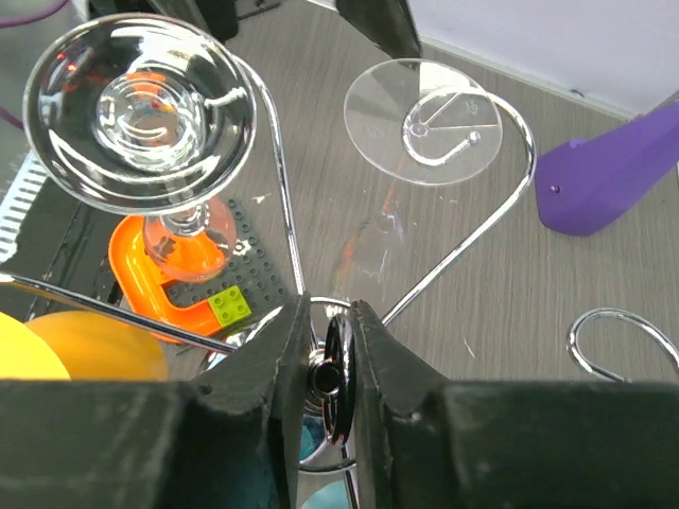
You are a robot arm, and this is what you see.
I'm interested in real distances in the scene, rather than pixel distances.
Straight-line distance, the spot at pixel (604, 108) to the spot at pixel (251, 194): 58.7 centimeters.
The distance between the lens and the spot at pixel (584, 296) is 59.6 centimeters.
The spot at pixel (559, 57) has a depth from the camera of 74.1 centimeters.
The spot at pixel (159, 28) lies at roughly 15.0 centimeters from the camera.
The vector from the spot at pixel (86, 92) to the spot at pixel (159, 28) has a length of 3.2 centimeters.
The range from the camera to the spot at pixel (267, 329) is 11.5 centimeters.
The estimated distance from the spot at pixel (267, 329) to the spot at pixel (584, 296) is 58.8 centimeters.
The camera's distance to the spot at pixel (604, 108) is greater than its distance to the spot at pixel (251, 194) by 20.6 centimeters.
